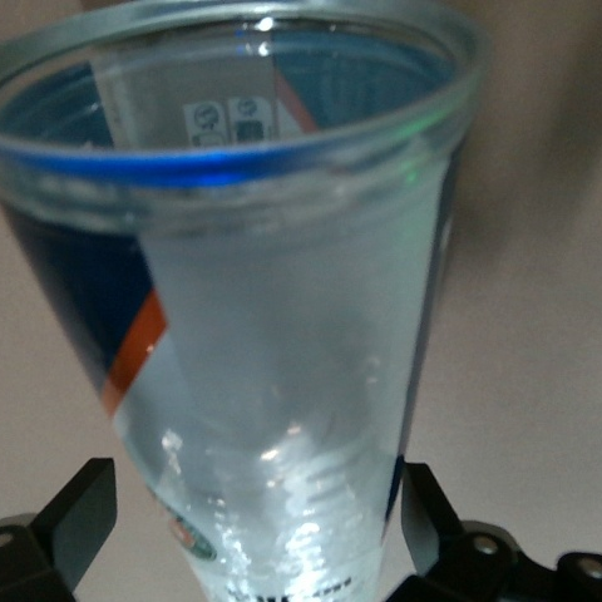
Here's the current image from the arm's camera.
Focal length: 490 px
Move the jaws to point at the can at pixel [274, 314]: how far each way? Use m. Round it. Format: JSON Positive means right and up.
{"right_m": 0.01, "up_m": 0.07}
